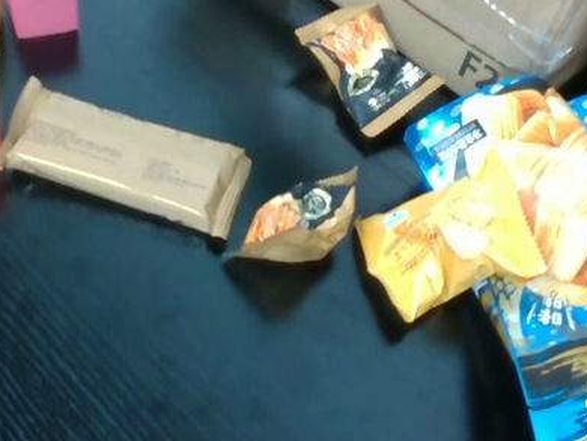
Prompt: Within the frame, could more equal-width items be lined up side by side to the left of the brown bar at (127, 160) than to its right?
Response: No.

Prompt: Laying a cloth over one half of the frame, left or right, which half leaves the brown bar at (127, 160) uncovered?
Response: Right.

